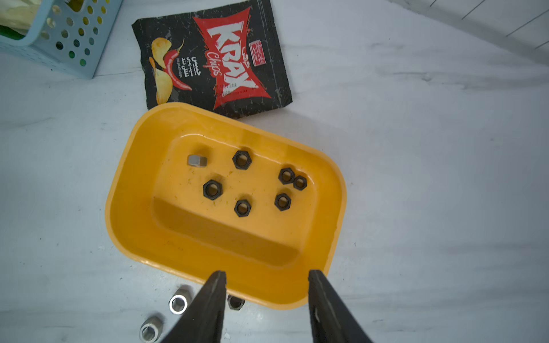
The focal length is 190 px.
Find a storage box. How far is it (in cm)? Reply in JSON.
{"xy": [124, 166], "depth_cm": 20.4}
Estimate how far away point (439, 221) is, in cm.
27.6
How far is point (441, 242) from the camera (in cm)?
27.4
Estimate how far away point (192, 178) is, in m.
0.268
